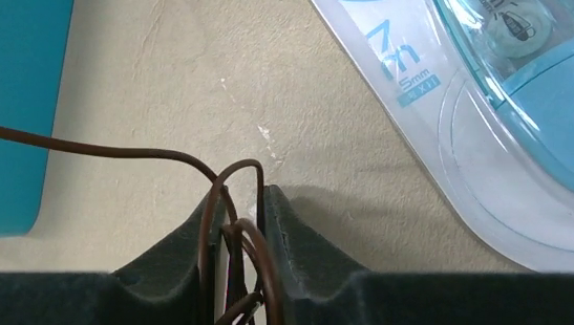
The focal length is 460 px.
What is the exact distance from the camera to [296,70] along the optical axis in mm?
156

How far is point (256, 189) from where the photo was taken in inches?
6.36

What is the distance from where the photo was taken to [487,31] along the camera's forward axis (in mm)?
108

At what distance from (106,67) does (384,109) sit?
0.449 feet

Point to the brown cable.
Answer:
(59, 144)

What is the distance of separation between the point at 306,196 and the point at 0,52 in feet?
0.525

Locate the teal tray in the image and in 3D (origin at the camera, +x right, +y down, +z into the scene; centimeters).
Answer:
(6, 46), at (-13.2, -5.4, 20.1)

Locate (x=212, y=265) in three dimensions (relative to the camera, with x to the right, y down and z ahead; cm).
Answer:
(-1.5, 2.0, 9.0)

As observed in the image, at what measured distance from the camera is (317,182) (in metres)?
0.149

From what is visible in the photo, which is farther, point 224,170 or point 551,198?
point 224,170

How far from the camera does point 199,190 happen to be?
0.175m

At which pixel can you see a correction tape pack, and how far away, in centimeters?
[510,46], 10.5 centimeters

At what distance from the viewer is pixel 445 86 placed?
0.129 meters

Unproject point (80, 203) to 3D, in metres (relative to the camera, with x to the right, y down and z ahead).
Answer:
(-0.100, 0.020, 0.212)

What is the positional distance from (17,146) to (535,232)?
21.8cm

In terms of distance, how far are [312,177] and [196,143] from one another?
0.172 feet

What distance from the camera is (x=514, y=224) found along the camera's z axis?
0.118 metres

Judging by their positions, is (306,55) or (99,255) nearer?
(306,55)

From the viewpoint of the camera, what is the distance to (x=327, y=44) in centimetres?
15.0

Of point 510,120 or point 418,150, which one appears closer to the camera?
point 510,120
